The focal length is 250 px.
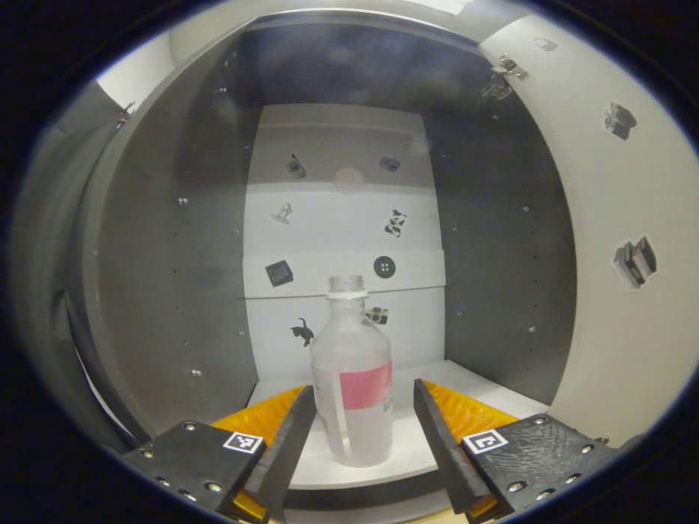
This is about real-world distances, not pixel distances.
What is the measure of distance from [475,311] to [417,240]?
0.185 m

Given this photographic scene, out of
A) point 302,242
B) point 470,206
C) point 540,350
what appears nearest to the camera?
point 540,350

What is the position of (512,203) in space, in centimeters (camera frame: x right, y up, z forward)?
(21.5, 8.9, 25.7)

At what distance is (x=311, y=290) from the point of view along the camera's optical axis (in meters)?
0.404

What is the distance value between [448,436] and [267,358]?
14.82 inches

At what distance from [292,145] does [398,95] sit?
270mm

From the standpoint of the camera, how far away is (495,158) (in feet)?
0.889

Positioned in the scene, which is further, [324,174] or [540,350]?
[324,174]

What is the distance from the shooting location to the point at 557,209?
182 mm

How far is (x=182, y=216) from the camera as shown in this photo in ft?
0.558

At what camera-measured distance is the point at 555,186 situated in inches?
7.00

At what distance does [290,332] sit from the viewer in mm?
392

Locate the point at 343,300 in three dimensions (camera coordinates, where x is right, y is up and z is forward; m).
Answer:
(-0.005, -0.032, 0.173)

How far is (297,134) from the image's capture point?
0.435m

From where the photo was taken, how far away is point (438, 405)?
0.102m

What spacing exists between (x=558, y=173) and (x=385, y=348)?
26.8 cm

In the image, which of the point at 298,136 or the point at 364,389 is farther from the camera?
the point at 298,136

